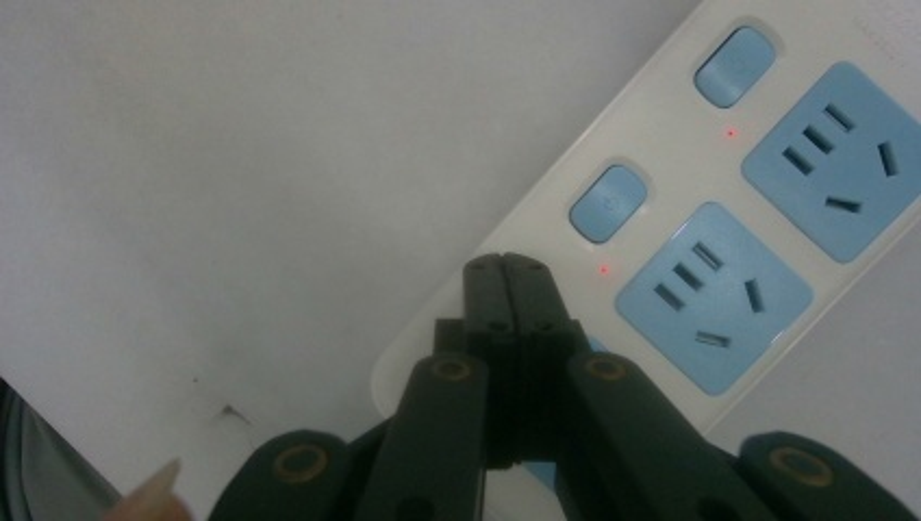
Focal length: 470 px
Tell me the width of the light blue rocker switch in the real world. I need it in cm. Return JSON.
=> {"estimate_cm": 1.1}
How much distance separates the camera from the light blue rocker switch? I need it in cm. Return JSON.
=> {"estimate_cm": 10.9}
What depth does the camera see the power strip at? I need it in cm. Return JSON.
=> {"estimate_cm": 10.8}
